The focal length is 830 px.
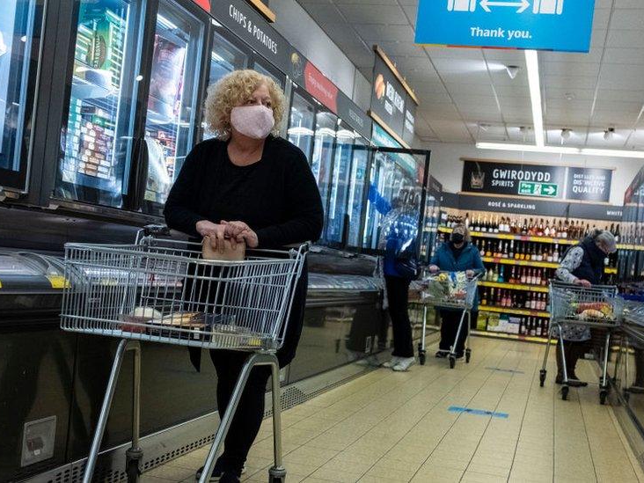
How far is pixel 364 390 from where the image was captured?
6805mm

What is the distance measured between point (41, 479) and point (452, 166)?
1657cm

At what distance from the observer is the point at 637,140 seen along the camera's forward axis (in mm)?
16005

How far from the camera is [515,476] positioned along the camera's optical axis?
425 cm

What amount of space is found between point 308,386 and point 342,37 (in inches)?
232

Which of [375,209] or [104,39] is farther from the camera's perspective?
[375,209]

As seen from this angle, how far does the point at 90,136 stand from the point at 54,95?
0.38 meters

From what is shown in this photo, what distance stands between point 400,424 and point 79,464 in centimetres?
275

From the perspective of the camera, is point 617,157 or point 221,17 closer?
point 221,17

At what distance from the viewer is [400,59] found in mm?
11557

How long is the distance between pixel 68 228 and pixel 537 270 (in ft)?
46.7

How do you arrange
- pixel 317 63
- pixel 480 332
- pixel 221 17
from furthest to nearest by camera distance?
pixel 480 332, pixel 317 63, pixel 221 17

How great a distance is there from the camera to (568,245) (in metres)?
16.6

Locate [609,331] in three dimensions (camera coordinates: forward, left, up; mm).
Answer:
(7791, -2695, -842)

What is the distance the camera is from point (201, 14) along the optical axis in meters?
4.51

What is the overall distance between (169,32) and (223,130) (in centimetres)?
137

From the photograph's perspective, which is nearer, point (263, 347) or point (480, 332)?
point (263, 347)

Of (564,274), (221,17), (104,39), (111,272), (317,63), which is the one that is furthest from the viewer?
(317,63)

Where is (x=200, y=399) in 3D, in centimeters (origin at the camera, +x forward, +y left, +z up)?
(407, 60, -78)

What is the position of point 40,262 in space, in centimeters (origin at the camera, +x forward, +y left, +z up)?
(290, 98, -7)

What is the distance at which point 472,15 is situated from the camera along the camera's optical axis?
21.3ft

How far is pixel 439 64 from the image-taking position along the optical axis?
38.2ft

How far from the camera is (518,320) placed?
1637cm
